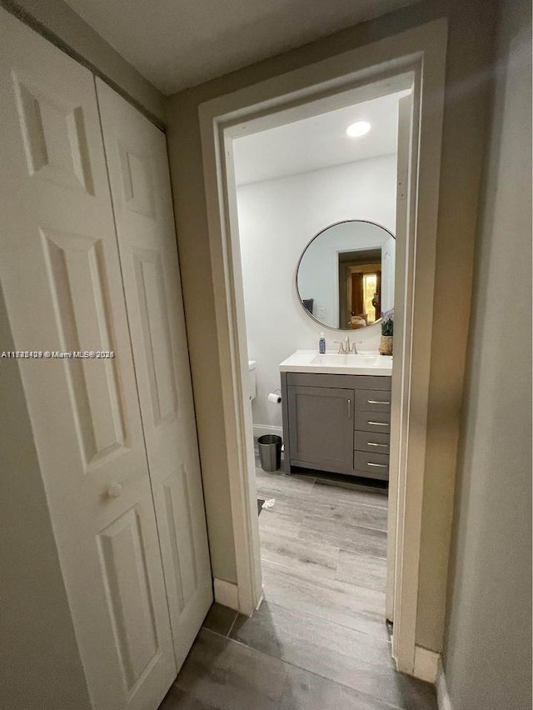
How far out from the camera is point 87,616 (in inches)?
27.5

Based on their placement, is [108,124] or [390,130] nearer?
[108,124]

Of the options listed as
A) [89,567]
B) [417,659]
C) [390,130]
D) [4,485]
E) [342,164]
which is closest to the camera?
[4,485]

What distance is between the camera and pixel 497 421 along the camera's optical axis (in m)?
0.60

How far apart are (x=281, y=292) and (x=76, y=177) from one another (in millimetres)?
1941

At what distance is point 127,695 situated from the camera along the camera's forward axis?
2.71ft

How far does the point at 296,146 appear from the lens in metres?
1.82

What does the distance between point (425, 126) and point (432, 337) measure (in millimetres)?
581

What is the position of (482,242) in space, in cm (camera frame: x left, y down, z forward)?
(-56, -29, 70)

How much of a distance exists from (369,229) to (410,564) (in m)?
2.16

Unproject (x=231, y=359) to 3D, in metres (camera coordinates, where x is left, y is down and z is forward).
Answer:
(0.14, 0.02, 1.06)

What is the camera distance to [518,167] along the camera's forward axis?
0.54 metres

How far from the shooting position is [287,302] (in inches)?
99.3

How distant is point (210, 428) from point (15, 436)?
2.25 ft

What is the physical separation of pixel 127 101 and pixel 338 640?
2.16 meters

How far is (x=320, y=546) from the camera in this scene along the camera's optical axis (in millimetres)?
1614

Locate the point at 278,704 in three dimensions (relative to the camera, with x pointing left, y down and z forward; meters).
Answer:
(-0.04, 1.26, 0.98)

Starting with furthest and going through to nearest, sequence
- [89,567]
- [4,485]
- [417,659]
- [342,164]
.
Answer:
[342,164] → [417,659] → [89,567] → [4,485]

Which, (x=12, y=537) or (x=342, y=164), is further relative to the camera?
(x=342, y=164)

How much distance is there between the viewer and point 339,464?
2098 mm

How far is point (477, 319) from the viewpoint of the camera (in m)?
0.73

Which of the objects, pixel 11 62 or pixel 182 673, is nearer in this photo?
pixel 11 62

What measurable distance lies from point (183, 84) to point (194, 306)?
0.76 metres
